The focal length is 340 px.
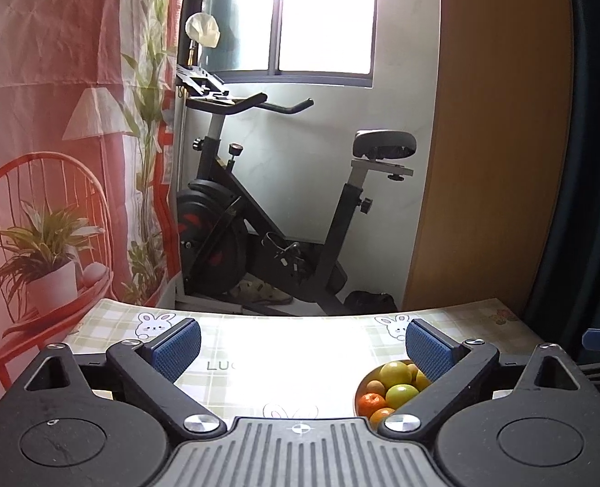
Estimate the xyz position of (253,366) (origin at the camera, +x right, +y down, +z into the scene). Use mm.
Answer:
(-72, 192, 505)

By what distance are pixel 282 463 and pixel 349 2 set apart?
1.733m

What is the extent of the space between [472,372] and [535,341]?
2.191 ft

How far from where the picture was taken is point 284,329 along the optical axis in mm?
604

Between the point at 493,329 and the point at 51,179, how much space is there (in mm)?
968

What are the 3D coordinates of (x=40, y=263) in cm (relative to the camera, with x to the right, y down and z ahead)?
(-53.6, 4.3, 55.8)

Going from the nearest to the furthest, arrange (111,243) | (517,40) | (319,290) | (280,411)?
(280,411) → (517,40) → (111,243) → (319,290)

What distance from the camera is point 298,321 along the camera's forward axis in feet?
2.069

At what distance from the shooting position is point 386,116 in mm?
1269

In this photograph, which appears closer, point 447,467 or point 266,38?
point 447,467

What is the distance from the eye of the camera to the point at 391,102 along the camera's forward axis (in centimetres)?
124.4

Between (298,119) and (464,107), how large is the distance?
34.63 inches

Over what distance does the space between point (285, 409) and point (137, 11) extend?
1.035m

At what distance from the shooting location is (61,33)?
1.630 ft

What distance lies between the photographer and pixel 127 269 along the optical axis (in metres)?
0.914

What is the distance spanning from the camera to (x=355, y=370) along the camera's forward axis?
509mm

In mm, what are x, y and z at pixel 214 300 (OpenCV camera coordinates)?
(-377, 252, 1471)

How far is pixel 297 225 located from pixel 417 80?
0.827m

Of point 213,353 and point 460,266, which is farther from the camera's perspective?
point 460,266

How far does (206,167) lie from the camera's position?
1.295 metres

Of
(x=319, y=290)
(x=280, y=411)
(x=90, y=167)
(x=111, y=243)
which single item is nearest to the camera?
(x=280, y=411)

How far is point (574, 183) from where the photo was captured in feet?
1.795

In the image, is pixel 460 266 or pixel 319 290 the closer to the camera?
pixel 460 266
